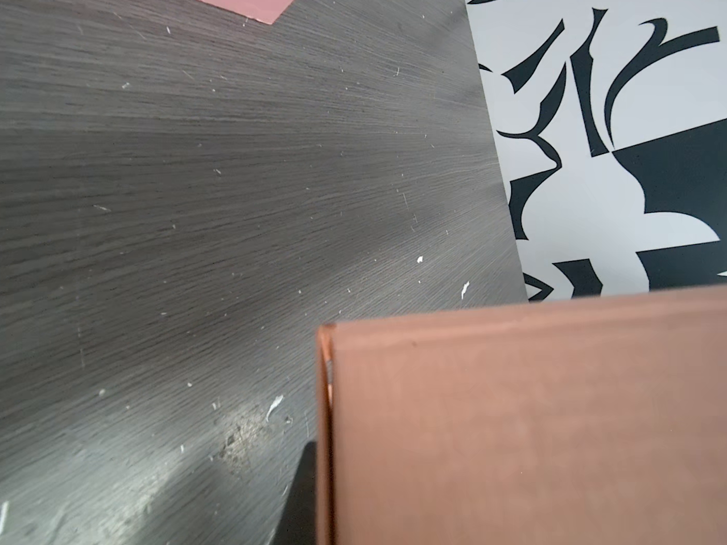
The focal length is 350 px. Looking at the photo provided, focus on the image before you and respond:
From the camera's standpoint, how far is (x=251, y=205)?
7.86 inches

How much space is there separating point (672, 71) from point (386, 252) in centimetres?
56.4

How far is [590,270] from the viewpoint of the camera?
26.47 inches

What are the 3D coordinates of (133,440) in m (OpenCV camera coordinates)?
(-0.096, 0.065, 0.137)

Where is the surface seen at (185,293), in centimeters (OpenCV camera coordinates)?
(-8.7, 0.9, 16.2)

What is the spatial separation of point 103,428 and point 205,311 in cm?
6.0

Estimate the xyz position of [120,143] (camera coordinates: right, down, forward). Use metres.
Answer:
(-0.109, -0.054, 0.146)

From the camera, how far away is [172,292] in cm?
15.7

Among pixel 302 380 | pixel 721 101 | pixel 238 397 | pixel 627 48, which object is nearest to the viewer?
pixel 238 397

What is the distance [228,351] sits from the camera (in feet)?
0.581

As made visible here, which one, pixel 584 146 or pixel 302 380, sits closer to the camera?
pixel 302 380

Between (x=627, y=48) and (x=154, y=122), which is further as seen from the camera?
(x=627, y=48)

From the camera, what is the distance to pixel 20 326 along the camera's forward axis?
113 millimetres

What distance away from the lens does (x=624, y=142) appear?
60.2 cm

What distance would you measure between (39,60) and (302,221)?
145mm

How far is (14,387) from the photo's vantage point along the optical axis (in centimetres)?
11.0

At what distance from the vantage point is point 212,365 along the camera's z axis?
16.9 cm

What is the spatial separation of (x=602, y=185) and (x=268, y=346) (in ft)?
2.155

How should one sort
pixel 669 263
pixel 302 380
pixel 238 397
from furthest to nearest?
pixel 669 263 → pixel 302 380 → pixel 238 397

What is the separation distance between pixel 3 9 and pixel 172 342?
0.137 metres

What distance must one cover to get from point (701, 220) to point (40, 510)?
2.605 feet

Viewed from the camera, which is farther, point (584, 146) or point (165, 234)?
point (584, 146)

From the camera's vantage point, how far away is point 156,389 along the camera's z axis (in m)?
0.147
